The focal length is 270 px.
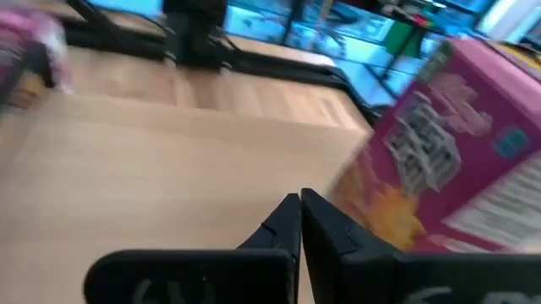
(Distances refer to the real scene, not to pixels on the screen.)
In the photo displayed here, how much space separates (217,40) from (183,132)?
411 mm

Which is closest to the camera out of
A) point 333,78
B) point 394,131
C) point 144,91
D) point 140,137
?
point 394,131

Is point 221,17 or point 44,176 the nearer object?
point 44,176

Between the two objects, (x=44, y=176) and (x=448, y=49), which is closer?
(x=448, y=49)

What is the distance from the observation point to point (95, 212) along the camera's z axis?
0.456 feet

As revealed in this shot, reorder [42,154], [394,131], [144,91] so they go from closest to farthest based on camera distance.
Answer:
[394,131], [42,154], [144,91]

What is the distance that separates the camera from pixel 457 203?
9.9cm

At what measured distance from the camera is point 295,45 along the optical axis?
3254 millimetres

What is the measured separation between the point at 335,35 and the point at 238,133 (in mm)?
3654

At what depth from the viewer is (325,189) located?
0.21 m

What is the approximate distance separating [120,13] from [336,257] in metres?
0.72

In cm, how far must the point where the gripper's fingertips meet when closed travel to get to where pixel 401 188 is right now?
4.7

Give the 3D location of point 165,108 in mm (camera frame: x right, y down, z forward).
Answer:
(-84, -34, 210)

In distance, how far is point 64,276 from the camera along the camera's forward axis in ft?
0.38

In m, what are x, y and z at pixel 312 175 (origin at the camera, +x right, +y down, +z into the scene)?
(0.029, 0.017, 0.214)

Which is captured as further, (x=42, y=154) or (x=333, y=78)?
(x=333, y=78)

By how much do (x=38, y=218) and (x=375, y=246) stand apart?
0.15 m

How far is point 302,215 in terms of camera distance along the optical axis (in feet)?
0.27

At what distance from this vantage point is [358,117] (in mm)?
630

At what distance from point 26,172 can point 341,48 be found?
3.71 meters

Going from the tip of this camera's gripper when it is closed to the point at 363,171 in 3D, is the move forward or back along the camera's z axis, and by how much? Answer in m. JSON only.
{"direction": "forward", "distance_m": 0.035}

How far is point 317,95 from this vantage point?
63.8 centimetres

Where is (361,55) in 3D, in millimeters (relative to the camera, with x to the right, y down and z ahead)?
(1125, -1270, 3575)

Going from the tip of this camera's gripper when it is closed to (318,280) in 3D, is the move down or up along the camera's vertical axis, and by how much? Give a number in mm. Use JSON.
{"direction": "down", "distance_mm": 18}

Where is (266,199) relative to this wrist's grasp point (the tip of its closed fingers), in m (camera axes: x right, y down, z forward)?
(-0.016, 0.013, 0.073)

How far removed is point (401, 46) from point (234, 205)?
364.9 centimetres

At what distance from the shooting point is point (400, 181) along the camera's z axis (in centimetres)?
12.1
